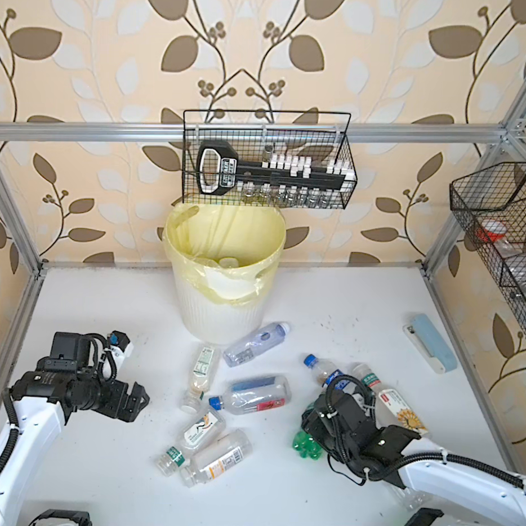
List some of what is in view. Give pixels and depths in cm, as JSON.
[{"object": "yellow bin liner bag", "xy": [230, 253], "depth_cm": 108.3}, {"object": "red capped jar in basket", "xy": [494, 230], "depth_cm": 82.0}, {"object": "white ribbed trash bin", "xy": [218, 303], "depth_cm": 88.0}]
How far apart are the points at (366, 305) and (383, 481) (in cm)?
61.3
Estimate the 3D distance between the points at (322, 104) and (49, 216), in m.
0.743
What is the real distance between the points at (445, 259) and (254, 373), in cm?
67.6
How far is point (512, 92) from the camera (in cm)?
87.1
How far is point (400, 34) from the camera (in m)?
0.797
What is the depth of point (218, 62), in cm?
83.5
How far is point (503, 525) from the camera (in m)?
0.484
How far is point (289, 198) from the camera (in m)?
0.890
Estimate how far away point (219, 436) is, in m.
0.875
